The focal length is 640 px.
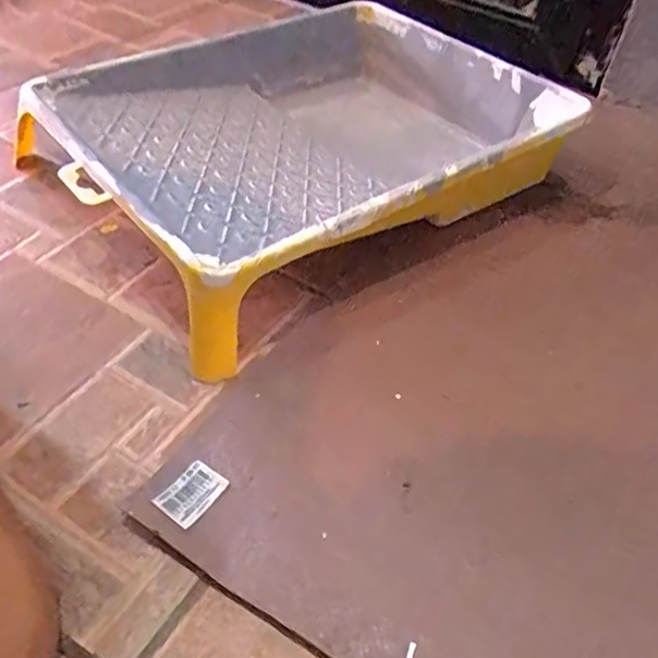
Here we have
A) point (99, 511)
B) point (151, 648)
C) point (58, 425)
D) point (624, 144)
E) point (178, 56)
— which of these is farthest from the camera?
point (624, 144)

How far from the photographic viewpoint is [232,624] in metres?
0.260

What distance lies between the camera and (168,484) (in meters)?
0.298

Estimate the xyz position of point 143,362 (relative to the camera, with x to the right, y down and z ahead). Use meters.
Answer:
(-0.100, 0.018, 0.348)

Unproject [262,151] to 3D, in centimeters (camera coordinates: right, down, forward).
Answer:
(-4.6, -12.3, 45.0)

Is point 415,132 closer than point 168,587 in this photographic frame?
No

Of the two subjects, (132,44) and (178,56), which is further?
(132,44)

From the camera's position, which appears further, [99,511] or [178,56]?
[178,56]

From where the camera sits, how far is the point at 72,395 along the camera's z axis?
1.105ft

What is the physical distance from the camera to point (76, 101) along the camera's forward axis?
1.496ft

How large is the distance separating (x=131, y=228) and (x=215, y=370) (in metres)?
0.138

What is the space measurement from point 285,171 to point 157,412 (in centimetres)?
19.3

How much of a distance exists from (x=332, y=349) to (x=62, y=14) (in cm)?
53.1

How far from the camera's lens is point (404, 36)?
1.829 feet

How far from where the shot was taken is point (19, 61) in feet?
1.947

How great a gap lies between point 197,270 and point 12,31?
1.554 feet

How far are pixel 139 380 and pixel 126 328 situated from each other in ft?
0.137

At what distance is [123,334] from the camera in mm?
364

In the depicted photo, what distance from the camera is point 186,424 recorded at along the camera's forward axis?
0.325 meters

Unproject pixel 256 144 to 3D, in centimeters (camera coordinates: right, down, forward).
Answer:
(-5.1, -13.0, 45.7)

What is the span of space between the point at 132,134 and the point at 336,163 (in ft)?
0.450

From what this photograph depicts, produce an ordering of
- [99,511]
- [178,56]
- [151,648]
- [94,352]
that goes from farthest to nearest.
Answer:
[178,56], [94,352], [99,511], [151,648]

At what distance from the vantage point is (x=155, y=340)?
360mm
